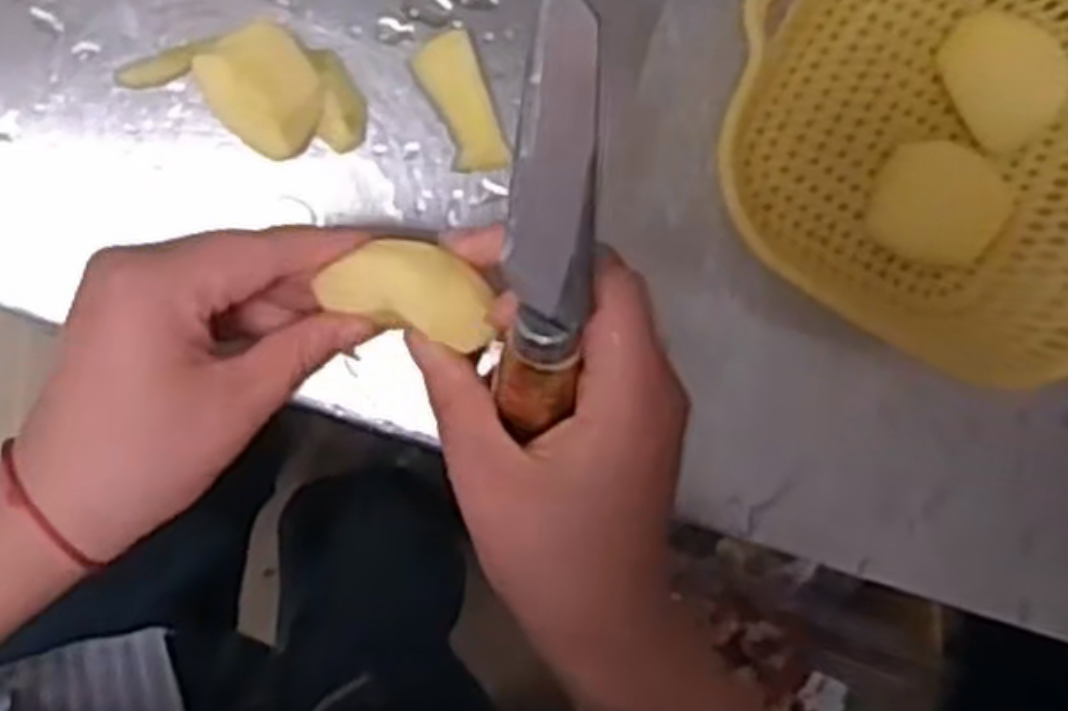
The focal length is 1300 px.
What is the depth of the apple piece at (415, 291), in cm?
38.0
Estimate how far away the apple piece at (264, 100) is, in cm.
51.5
